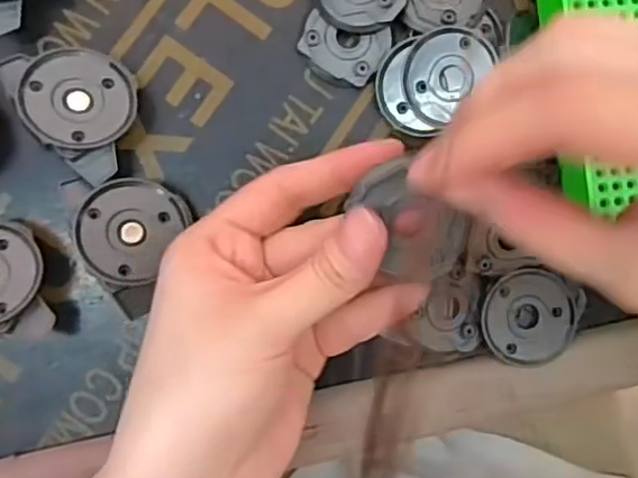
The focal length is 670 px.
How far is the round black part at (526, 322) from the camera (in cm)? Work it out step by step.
Edge pixels: (480, 311), (583, 311)
Actual span ≈ 4.6 cm
Apparent span = 583 − 480 = 103 px
Distance from the camera = focal length × actual span ÷ apparent span = 670 × 4.6 ÷ 103 = 29.9 cm
